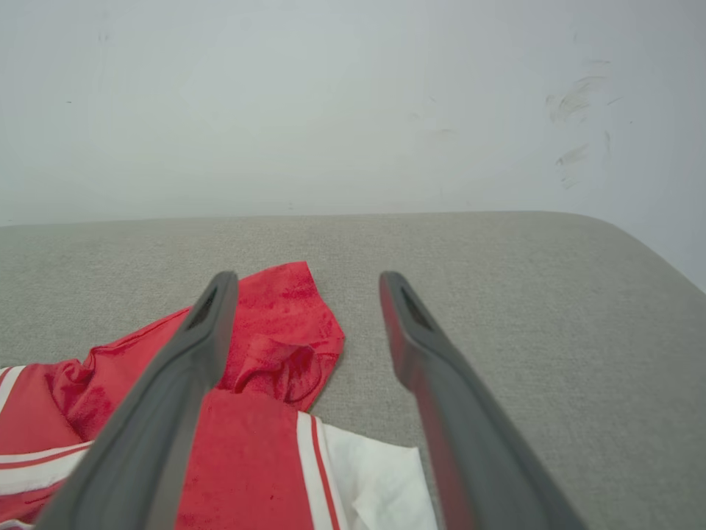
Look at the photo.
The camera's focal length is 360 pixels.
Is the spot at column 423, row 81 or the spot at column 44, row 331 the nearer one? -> The spot at column 44, row 331
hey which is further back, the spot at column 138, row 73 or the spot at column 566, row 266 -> The spot at column 138, row 73
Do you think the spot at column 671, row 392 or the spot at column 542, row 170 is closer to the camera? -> The spot at column 671, row 392
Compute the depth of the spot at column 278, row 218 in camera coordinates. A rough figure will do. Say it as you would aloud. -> Nineteen inches
